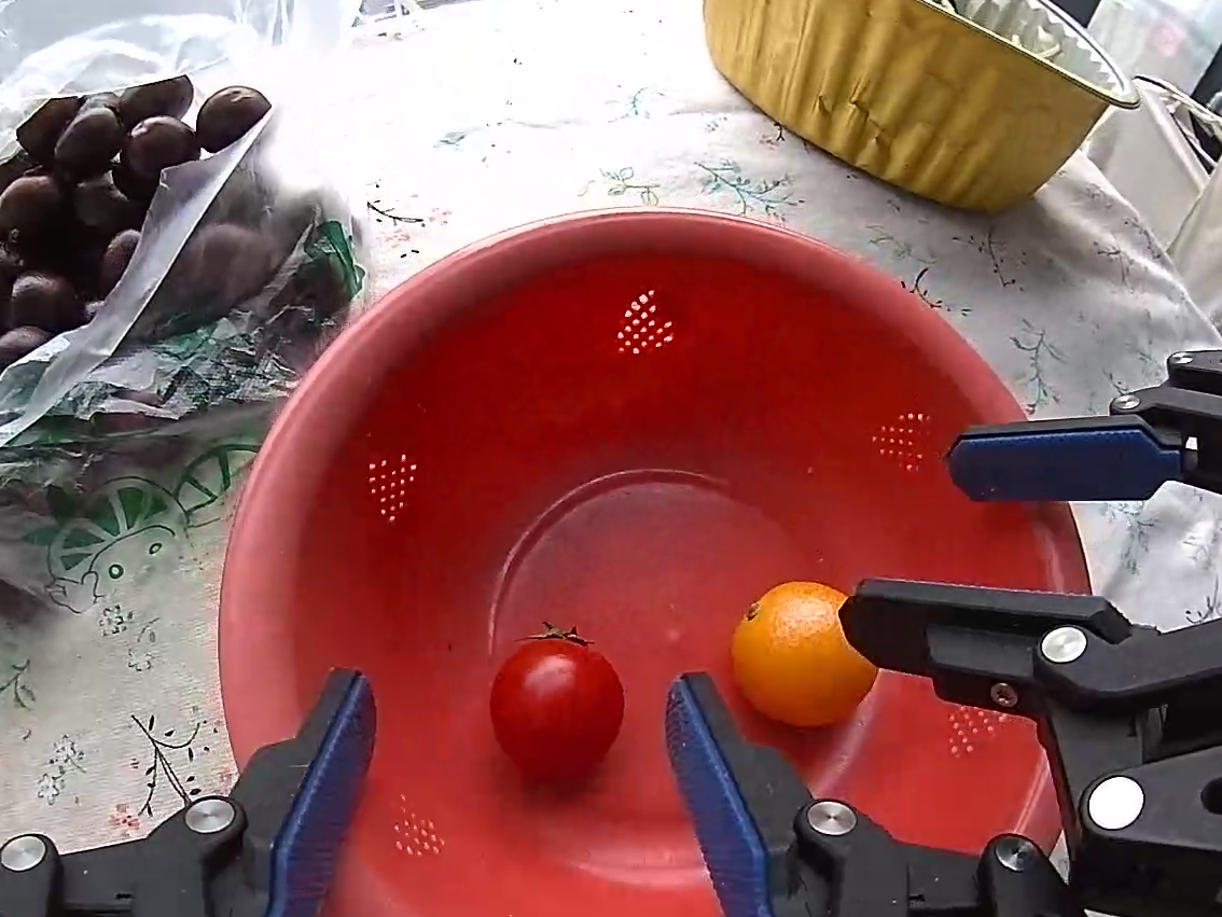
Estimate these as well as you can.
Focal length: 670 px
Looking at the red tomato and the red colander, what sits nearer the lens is the red tomato.
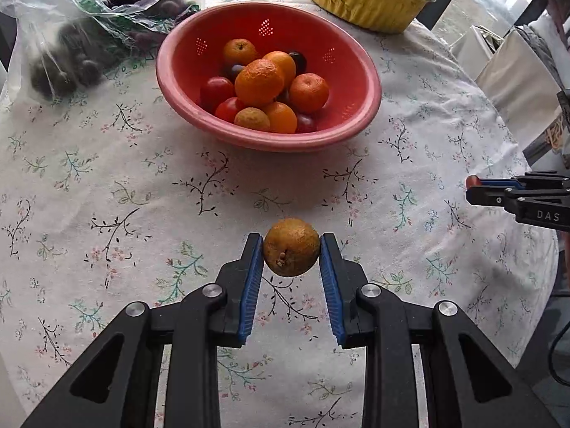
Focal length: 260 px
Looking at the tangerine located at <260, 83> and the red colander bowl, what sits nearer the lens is the tangerine.
